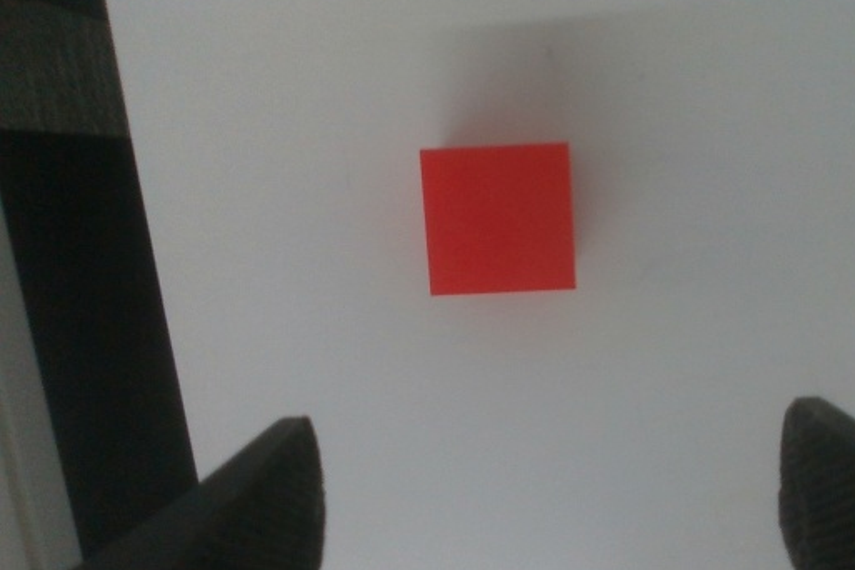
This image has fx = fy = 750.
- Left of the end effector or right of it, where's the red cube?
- Left
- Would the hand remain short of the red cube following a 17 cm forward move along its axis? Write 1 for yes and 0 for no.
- 0
